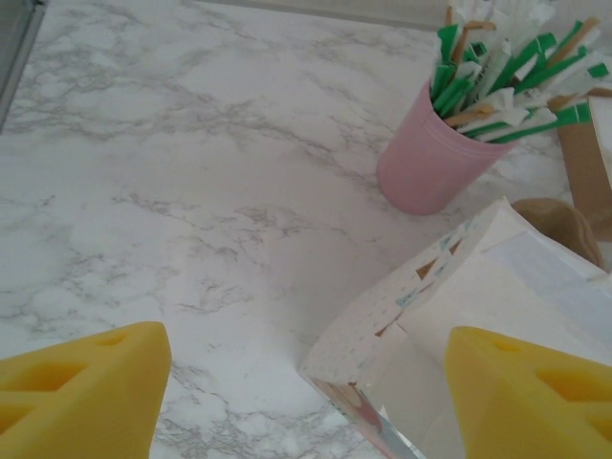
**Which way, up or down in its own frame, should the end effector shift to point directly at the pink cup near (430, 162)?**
Move down.

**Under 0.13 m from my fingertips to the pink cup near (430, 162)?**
nope

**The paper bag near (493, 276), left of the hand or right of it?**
Right for the paper bag near (493, 276).

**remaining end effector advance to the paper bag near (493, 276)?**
About 2.6 in along the axis.

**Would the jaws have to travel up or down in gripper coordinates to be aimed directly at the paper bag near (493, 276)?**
Shift down.

